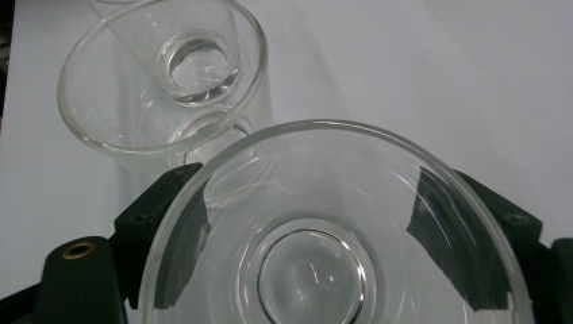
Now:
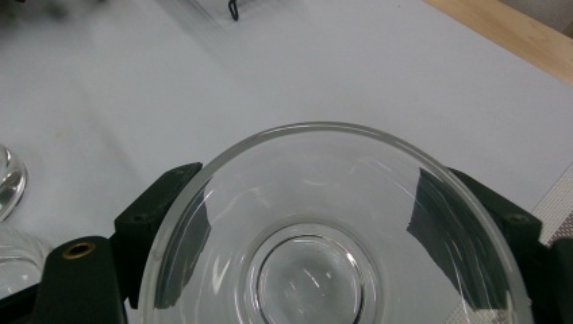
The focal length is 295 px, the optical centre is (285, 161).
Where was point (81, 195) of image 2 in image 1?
[288, 97]
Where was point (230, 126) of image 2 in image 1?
[436, 74]
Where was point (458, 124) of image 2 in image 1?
out of view
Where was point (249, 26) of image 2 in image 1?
out of view
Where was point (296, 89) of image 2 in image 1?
[515, 56]
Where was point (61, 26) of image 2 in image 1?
out of view
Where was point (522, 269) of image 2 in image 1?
on the gripper
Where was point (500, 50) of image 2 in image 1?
out of view
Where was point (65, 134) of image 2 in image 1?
[278, 42]
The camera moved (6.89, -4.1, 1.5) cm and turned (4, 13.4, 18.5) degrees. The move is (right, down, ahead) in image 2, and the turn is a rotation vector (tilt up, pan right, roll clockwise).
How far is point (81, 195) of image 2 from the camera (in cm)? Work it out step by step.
In image 1: (288, 97)
Lens distortion: small
With the camera's turn undone = (288, 97) rotated by (-4, -13.4, -18.5) degrees = (202, 130)
Shift in x = 202 − 81 = 121 px
Pixels from centre = 202 − 285 = -83 px
Depth = (focal length × move right − pixels from centre × move ahead) ÷ shift = (295 × 6.89 − (-83) × 1.5) ÷ 121 = (2032.55 − (-124.5)) ÷ 121 = 2157.05 ÷ 121 = 17.8 cm
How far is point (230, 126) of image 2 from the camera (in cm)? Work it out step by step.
In image 1: (436, 74)
Lens distortion: small
With the camera's turn undone = (436, 74) rotated by (-4, -13.4, -18.5) degrees = (328, 72)
Shift in x = 328 − 230 = 98 px
Pixels from centre = 328 − 285 = 43 px
Depth = (focal length × move right − pixels from centre × move ahead) ÷ shift = (295 × 6.89 − 43 × 1.5) ÷ 98 = (2032.55 − 64.5) ÷ 98 = 1968.05 ÷ 98 = 20.1 cm
